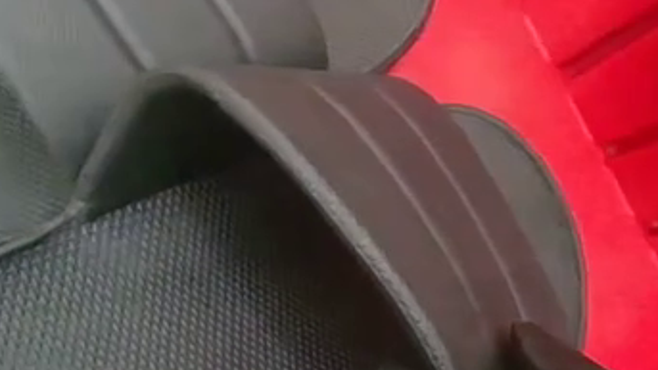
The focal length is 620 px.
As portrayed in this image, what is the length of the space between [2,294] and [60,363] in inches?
0.74

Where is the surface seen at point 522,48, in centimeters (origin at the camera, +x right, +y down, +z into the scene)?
(6.6, -4.6, 20.9)

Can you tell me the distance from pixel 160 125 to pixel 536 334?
7.8cm

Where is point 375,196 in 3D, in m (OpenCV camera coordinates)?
(0.007, 0.002, 0.089)

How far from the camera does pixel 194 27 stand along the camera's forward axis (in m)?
0.127

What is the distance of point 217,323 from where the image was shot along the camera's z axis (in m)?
0.144

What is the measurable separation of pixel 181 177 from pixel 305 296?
0.039 meters

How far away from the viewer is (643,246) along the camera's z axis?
0.206 metres

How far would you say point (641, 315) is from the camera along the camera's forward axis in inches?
7.94

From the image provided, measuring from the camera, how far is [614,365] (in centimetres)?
19.7

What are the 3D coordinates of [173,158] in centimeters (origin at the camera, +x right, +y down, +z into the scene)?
(-3.2, -0.5, 13.7)

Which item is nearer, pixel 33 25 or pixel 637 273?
pixel 33 25

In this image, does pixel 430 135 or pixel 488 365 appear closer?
pixel 488 365

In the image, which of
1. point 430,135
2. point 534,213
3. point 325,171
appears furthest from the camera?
point 534,213

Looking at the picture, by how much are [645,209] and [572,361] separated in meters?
0.142

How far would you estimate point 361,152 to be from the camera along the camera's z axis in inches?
3.67

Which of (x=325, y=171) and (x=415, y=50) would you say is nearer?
(x=325, y=171)

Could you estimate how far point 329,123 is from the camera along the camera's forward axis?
9.4cm

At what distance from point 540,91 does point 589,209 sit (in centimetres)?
4.4

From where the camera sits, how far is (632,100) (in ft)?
0.613

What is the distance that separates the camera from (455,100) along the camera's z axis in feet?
0.653

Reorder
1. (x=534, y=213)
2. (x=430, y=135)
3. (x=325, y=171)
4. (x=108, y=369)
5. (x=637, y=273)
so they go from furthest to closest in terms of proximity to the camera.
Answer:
(x=637, y=273) > (x=534, y=213) > (x=108, y=369) > (x=430, y=135) > (x=325, y=171)
